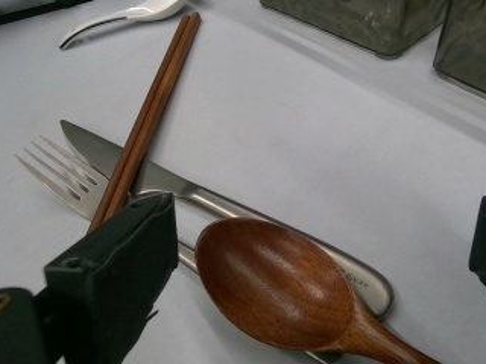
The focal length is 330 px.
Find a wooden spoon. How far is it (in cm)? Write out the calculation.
Position in the image: (275, 284)
Edges: (272, 345), (342, 273)
Span in pixels = sqrt((342 - 272)^2 + (345 - 273)^2) = 100 px
True span ≈ 3.5 cm
Distance from the camera = focal length * true span / span in pixels = 330 * 3.5 / 100 = 11.6 cm
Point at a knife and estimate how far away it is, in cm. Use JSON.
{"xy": [157, 179], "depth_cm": 18.0}
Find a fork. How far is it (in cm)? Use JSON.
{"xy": [85, 182], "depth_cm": 19.0}
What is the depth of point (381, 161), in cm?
17.1
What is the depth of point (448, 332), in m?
0.120
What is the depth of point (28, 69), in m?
0.290
